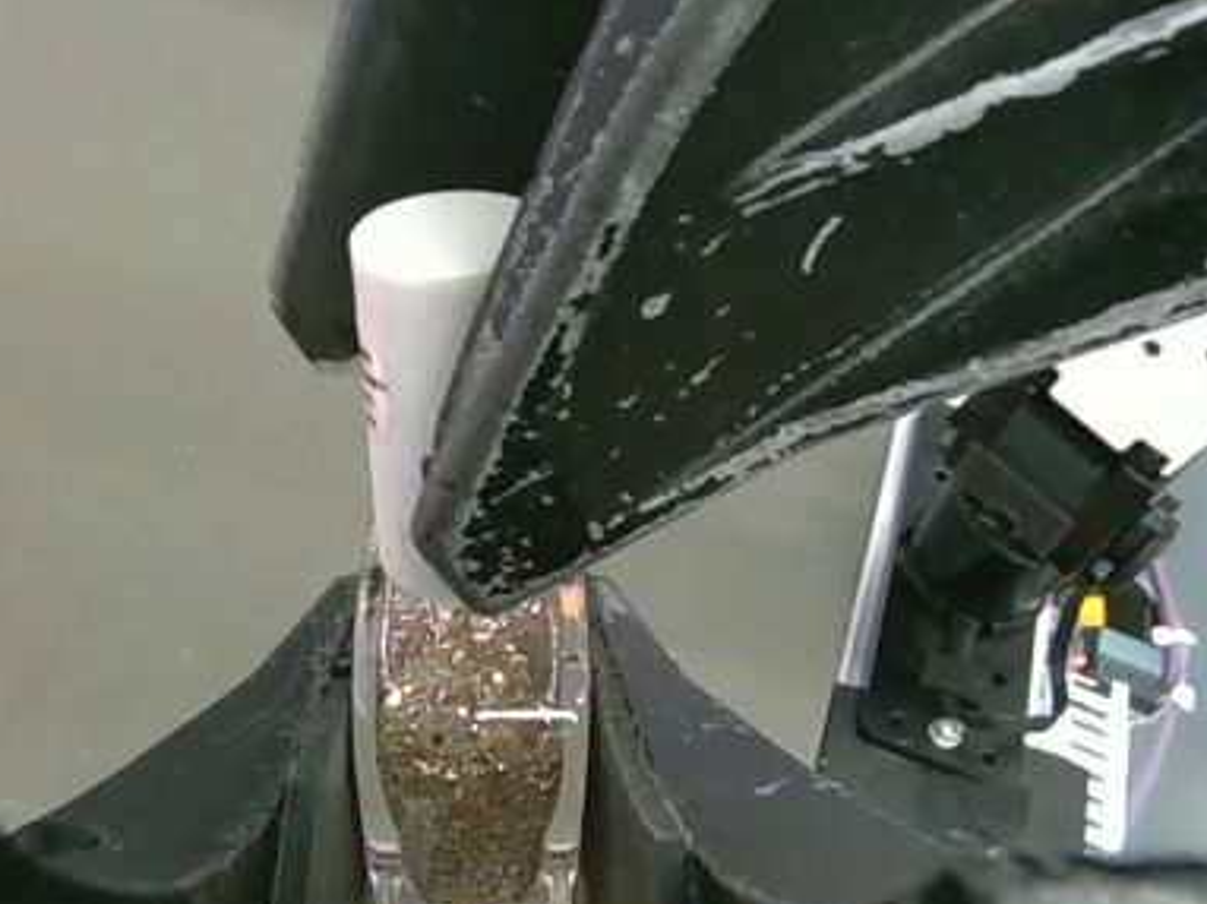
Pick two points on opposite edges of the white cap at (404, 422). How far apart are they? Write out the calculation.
Actual span ~ 3.1 cm
Edge pixels: (385, 557), (437, 194)
Span in pixels = sqrt((437 - 385)**2 + (557 - 194)**2) = 367 px
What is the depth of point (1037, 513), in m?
0.461
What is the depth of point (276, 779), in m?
0.087
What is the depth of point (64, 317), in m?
0.592
